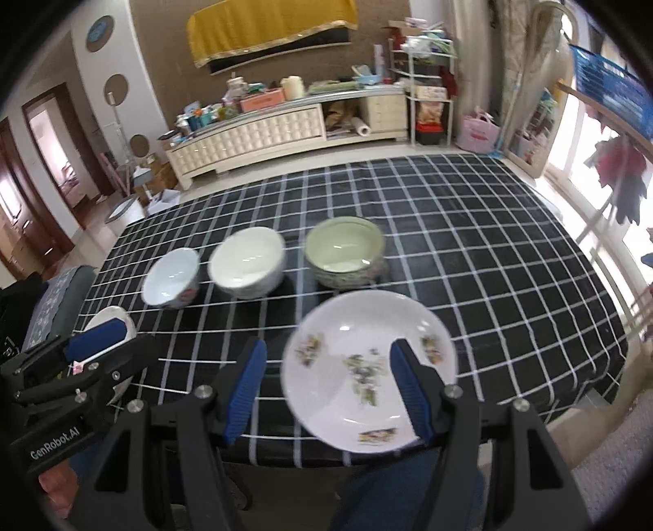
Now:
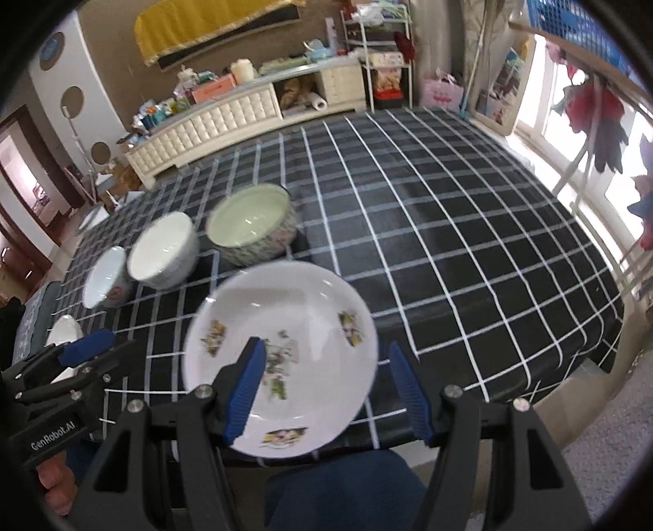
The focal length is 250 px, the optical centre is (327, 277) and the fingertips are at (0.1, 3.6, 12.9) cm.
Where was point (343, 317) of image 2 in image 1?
[426, 341]
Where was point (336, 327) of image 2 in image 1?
[419, 348]
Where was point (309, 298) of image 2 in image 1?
[398, 323]
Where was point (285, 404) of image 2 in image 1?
[376, 410]
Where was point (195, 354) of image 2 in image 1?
[293, 364]
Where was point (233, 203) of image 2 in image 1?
[324, 228]
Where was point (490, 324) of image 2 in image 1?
[526, 353]
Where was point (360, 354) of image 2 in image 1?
[442, 371]
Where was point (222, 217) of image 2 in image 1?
[313, 240]
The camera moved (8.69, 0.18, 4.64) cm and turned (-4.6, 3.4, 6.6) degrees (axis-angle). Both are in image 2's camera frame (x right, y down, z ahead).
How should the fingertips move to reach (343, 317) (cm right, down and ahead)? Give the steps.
Match in image 1: (426, 341)
Lens distortion: too large to triangulate
Depth by eye ≈ 22.2 cm
Right of the camera = (x - centre x) * depth / focal length = (343 - 327) * 22.2 / 250 = 1.4 cm
Down from the camera = (y - centre y) * depth / focal length = (317 - 277) * 22.2 / 250 = 3.6 cm
Offset = (right, down, depth) - fingertips = (1.4, 3.6, 22.2) - (0.1, 3.6, 12.9) = (1.3, 0.0, 9.3) cm
Is that point where the fingertips would close? no
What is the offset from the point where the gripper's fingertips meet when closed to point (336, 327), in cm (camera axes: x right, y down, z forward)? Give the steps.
Match in image 1: (419, 348)
Lens distortion: too large to triangulate
Depth by eye ≈ 22.4 cm
Right of the camera = (x - centre x) * depth / focal length = (336 - 327) * 22.4 / 250 = 0.8 cm
Down from the camera = (y - centre y) * depth / focal length = (327 - 277) * 22.4 / 250 = 4.5 cm
Offset = (right, down, depth) - fingertips = (0.8, 4.5, 22.4) - (0.1, 3.6, 12.9) = (0.7, 0.9, 9.5) cm
Is that point where the fingertips would close? no
